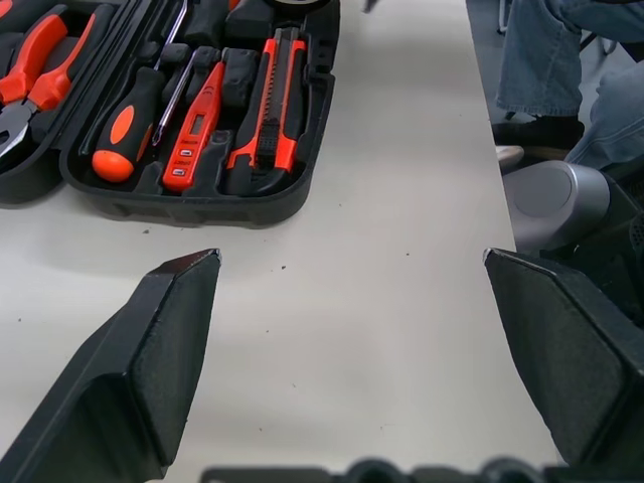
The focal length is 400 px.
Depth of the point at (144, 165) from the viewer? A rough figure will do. 23 centimetres
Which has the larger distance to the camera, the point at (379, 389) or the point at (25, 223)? The point at (25, 223)
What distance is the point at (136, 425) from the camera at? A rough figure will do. 6 centimetres
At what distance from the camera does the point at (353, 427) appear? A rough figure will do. 17 centimetres
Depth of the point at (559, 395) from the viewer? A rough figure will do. 7 centimetres
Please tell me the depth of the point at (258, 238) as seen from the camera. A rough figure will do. 22 centimetres
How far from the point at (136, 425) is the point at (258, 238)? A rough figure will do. 16 centimetres
